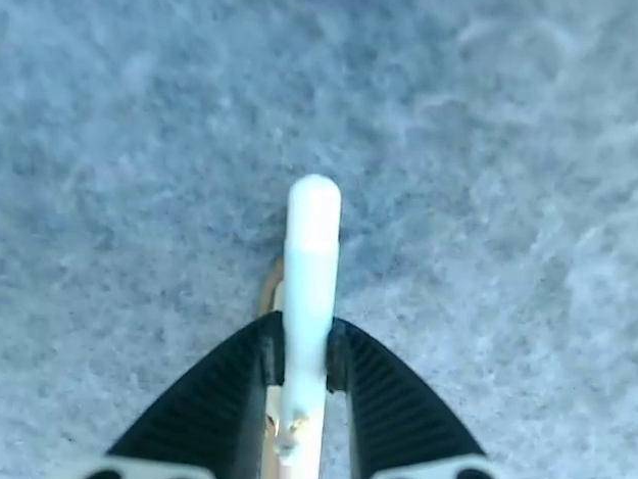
the white stick near column 311, row 239 camera distance: 103 mm.
camera-to-point at column 28, row 365 distance: 147 mm.
spatial distance the white stick near column 311, row 239 to the point at column 541, row 253: 58 mm.
lens-to-point at column 541, row 253 distance: 113 mm.
range to the point at column 165, row 378: 145 mm.
the point at column 320, row 417 depth (from camera): 125 mm.
camera range to the point at column 612, row 441: 145 mm.
